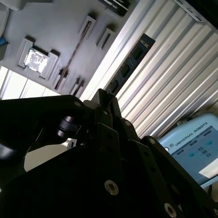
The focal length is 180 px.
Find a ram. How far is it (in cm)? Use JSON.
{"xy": [131, 61], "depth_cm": 14.2}
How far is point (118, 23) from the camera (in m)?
0.300
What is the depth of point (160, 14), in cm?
29.6
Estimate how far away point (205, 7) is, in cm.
17.1
